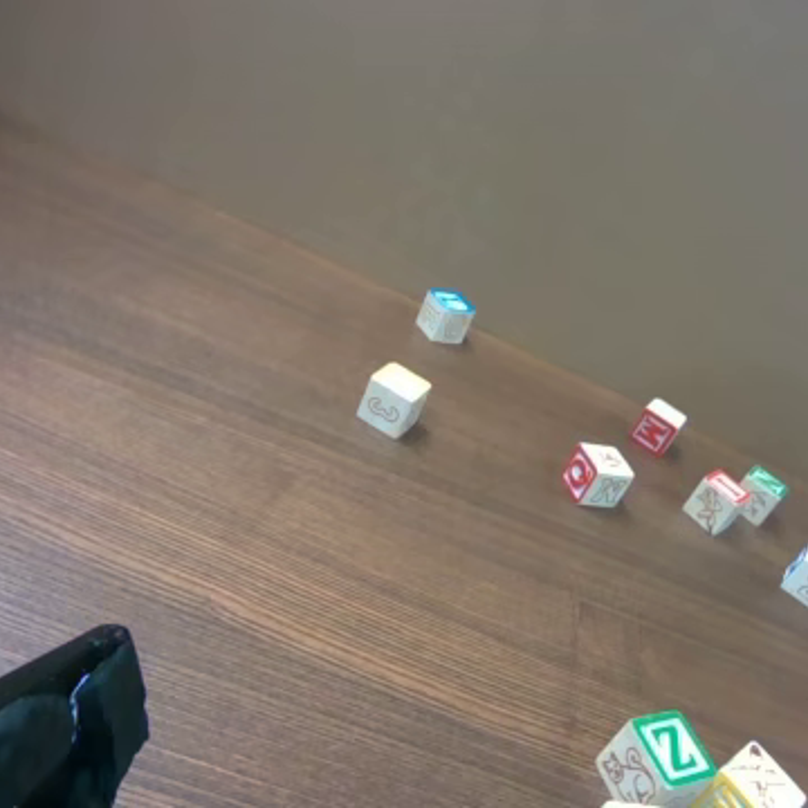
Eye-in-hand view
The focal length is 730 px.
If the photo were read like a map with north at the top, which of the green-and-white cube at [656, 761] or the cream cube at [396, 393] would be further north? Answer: the cream cube
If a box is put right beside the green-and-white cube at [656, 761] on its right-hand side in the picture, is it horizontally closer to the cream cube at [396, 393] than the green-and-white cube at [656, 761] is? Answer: no
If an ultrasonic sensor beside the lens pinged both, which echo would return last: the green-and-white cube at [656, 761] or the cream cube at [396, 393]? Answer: the cream cube
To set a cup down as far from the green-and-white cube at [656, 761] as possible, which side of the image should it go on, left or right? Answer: left
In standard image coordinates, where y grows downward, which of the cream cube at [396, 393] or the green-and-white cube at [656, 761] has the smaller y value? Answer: the cream cube
